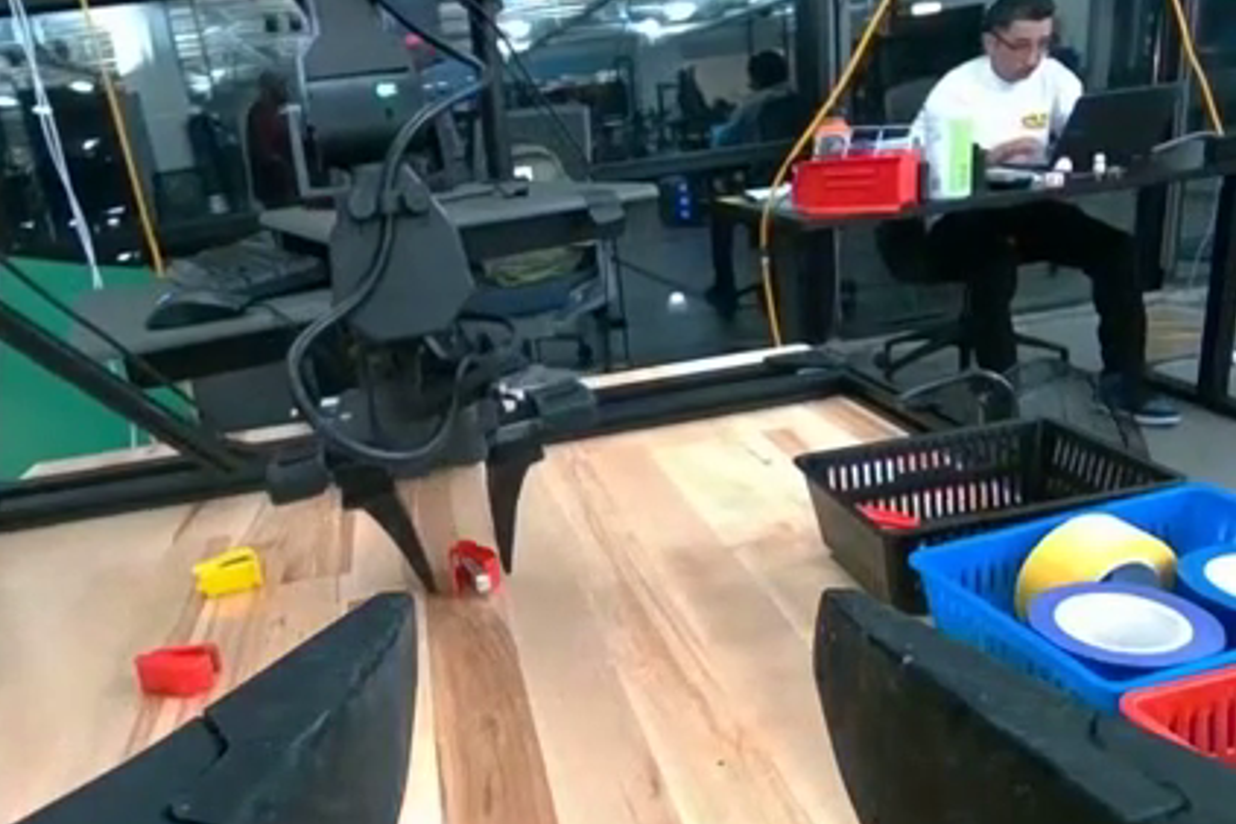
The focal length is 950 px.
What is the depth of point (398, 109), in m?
0.45
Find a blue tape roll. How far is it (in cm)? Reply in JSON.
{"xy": [1117, 623], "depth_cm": 34.1}
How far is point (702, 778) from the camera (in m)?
0.37
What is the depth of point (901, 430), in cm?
69.8
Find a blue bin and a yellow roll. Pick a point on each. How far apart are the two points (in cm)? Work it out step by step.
Blue bin: at (1196, 512), depth: about 41.7 cm
Yellow roll: at (1097, 550), depth: about 37.9 cm
Gap across the image: about 6.9 cm
Depth gap = 41.7 - 37.9 = 3.8 cm
Straight-line distance = sqrt(gap across the image^2 + depth gap^2) = sqrt(6.9^2 + 3.8^2) = 7.9 cm
